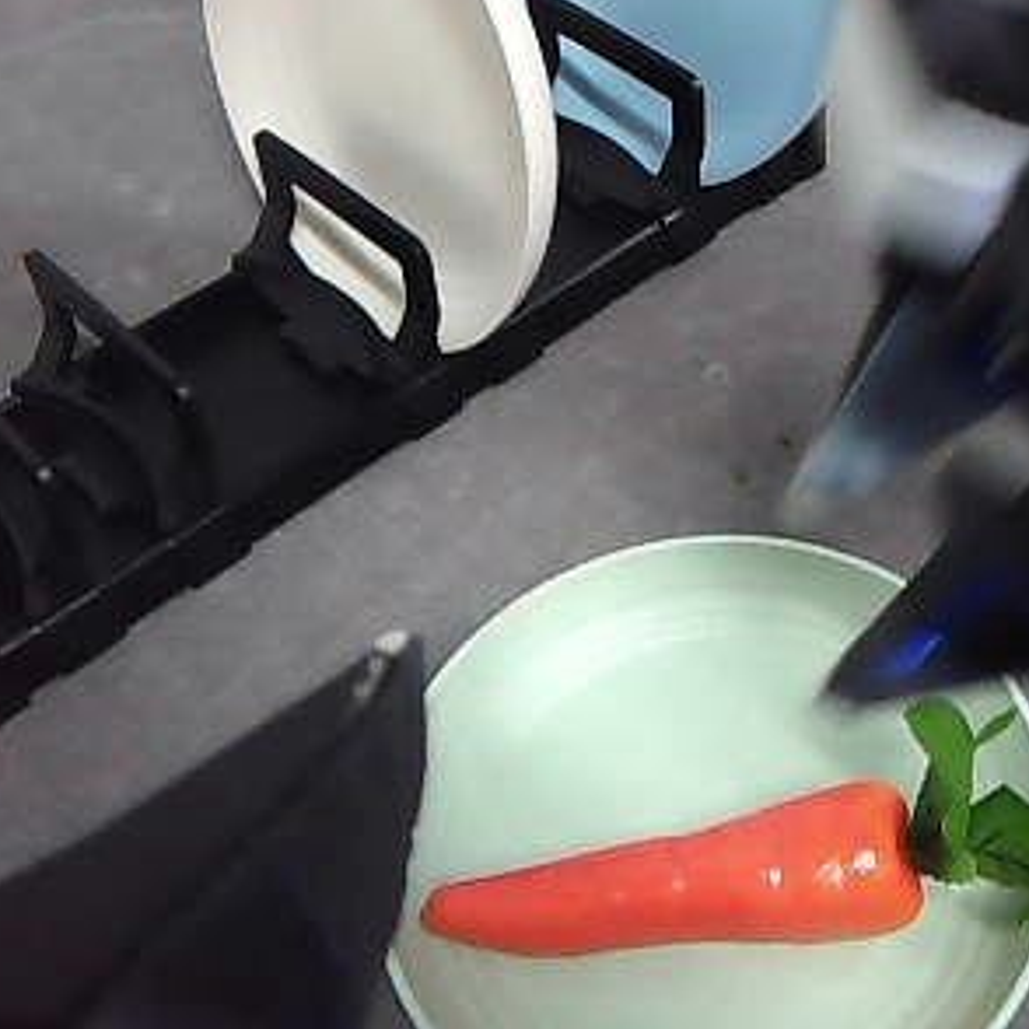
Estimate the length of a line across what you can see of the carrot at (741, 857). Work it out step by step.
True span ≈ 16.6 cm
Endpoints: (443, 934), (1006, 790)
Span in pixels = √((1006 − 443)² + (934 − 790)²) = 581 px
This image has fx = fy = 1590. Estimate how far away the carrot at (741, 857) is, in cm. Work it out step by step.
Distance from the camera = focal length × true span ÷ span in pixels = 1590 × 16.6 ÷ 581 = 45.4 cm
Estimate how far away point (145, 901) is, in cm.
8.8
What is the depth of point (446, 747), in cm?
49.9
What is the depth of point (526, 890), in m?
0.45
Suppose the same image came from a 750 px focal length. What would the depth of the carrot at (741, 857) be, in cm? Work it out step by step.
Distance from the camera = focal length × true span ÷ span in pixels = 750 × 16.6 ÷ 581 = 21.4 cm
